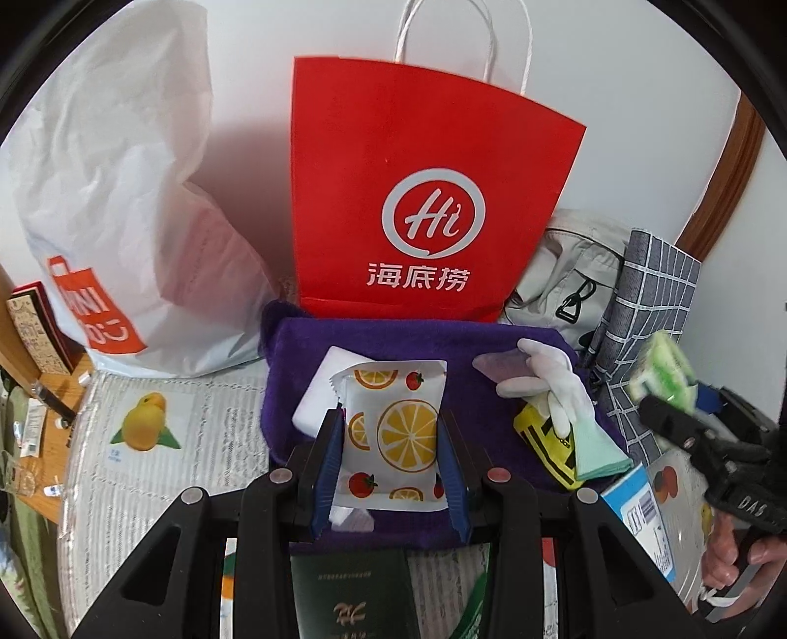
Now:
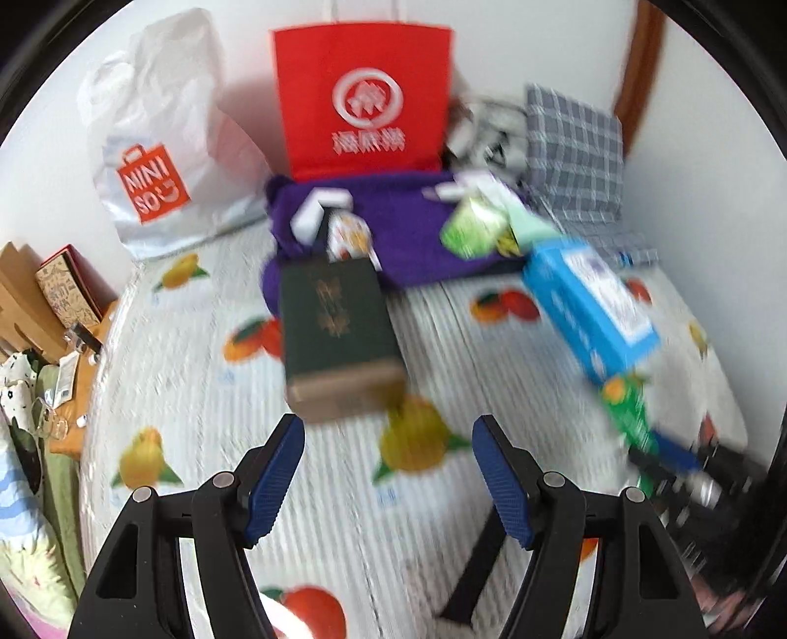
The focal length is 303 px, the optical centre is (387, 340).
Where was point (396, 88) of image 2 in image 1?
[479, 204]
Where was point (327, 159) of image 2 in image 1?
[353, 291]
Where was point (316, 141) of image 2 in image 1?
[342, 264]
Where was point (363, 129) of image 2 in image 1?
[415, 261]
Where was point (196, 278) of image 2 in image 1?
[164, 446]
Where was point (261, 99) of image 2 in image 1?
[271, 162]
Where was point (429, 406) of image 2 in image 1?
out of view
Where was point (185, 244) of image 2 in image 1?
[152, 374]
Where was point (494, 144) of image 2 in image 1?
[573, 294]
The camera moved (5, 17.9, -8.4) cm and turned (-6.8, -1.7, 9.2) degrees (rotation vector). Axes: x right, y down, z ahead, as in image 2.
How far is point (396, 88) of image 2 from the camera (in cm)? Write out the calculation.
In image 1: (479, 204)
Lens distortion: too large to triangulate
Estimated depth ≈ 28.7 cm
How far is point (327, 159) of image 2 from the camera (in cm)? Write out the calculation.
In image 1: (353, 291)
Lens distortion: too large to triangulate
Estimated depth ≈ 36.2 cm
